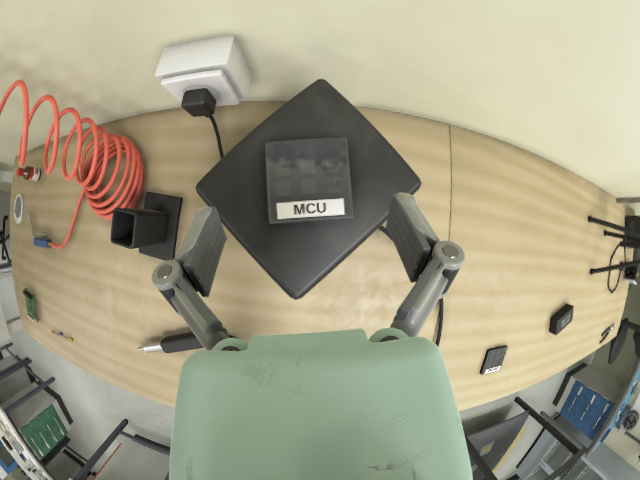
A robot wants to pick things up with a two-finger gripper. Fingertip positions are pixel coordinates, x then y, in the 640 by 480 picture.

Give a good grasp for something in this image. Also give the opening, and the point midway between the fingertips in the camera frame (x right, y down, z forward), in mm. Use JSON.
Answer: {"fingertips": [[257, 184], [359, 178]], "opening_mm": 90, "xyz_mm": [-10, -51, 206]}

